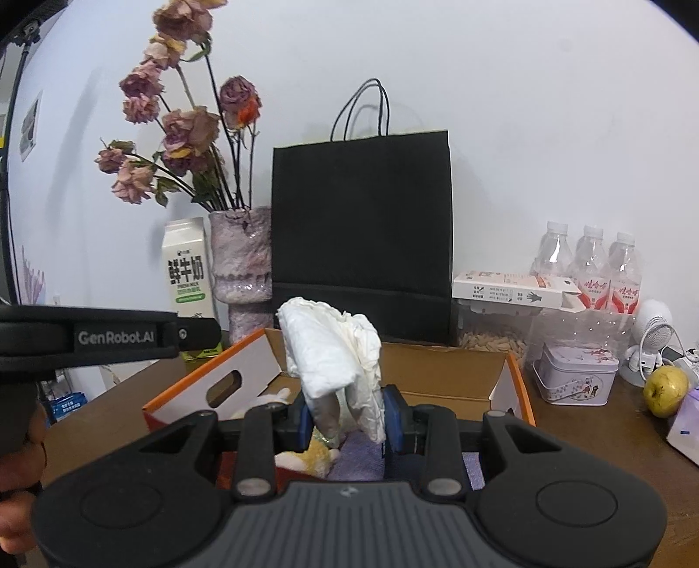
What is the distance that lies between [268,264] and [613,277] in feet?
1.730

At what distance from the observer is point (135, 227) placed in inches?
27.83

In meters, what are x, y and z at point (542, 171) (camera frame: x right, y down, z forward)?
(0.289, -0.214, 0.391)

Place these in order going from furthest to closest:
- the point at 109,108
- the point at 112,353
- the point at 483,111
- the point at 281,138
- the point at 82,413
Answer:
1. the point at 109,108
2. the point at 281,138
3. the point at 483,111
4. the point at 82,413
5. the point at 112,353

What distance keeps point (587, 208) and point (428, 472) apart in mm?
508

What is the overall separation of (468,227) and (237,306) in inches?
15.09

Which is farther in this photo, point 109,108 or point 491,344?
point 109,108

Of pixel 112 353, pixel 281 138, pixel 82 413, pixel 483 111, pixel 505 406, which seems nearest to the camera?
pixel 112 353

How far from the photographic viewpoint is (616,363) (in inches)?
12.27

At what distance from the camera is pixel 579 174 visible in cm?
36.8

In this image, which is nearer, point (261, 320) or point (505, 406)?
point (505, 406)

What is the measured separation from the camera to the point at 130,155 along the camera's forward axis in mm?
457

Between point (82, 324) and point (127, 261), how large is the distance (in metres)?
0.883

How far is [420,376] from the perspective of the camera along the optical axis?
0.393m

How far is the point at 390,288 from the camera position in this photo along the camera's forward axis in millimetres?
410

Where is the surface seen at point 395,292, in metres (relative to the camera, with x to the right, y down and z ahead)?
(0.057, -0.029, 0.409)

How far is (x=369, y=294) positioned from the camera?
42.3cm

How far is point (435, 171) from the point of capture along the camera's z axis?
341 mm

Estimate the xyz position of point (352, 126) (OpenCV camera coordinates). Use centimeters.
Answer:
(0.3, -30.7, 46.8)

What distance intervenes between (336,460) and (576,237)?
17.91 inches

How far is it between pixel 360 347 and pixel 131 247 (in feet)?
2.856

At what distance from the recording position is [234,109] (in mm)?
331

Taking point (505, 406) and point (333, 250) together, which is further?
point (333, 250)
